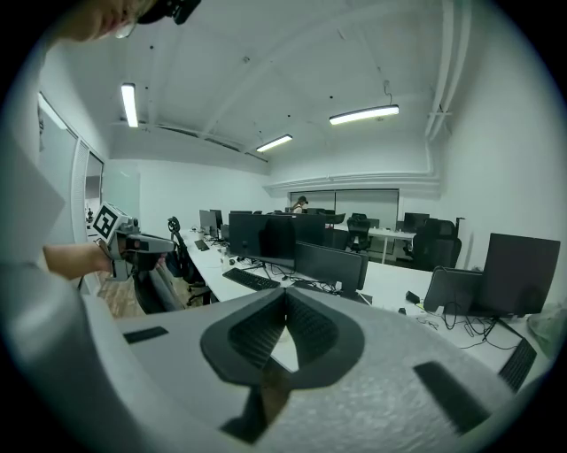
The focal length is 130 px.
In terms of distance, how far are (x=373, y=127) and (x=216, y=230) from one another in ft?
13.709

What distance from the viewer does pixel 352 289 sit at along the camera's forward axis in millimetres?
735

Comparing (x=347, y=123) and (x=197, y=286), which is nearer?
(x=197, y=286)

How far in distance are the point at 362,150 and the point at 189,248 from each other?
4.262 metres

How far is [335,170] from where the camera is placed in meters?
3.601

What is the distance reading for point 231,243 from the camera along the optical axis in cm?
113.5

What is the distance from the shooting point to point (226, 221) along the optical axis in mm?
4203

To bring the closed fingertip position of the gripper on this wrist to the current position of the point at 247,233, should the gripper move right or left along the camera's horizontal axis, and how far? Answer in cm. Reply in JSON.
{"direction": "left", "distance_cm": 29.2}

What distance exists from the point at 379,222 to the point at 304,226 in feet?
10.415

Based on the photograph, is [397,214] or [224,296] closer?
[224,296]

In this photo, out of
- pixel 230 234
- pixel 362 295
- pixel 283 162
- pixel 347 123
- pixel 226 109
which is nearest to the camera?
pixel 362 295

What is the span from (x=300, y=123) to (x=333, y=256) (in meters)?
3.495

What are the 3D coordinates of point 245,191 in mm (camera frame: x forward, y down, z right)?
(4723, -1130, -1433)

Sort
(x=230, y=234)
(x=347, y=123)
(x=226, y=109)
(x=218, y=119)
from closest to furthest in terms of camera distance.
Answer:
1. (x=230, y=234)
2. (x=226, y=109)
3. (x=218, y=119)
4. (x=347, y=123)

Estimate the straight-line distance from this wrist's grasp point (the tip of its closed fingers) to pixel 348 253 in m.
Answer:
0.761

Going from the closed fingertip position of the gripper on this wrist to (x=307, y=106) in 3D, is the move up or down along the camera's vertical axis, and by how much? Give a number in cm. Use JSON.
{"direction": "up", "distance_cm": 258.6}

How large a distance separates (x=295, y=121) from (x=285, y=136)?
0.675 metres

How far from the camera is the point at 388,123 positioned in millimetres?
2175

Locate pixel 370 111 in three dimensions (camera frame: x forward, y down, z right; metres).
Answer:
(1.517, -1.758, 1.353)

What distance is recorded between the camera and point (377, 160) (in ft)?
9.128

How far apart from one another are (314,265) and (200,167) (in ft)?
14.139

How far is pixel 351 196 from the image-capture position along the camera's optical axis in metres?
3.715

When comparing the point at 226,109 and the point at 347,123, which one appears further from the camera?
the point at 347,123

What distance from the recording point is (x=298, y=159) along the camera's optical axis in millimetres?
4423

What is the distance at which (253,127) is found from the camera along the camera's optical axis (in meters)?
3.297

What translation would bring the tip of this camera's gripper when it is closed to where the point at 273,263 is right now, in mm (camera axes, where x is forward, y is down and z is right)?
(871, 256, -81)

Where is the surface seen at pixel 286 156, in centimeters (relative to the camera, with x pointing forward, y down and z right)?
(473.7, -250.2, 6.3)
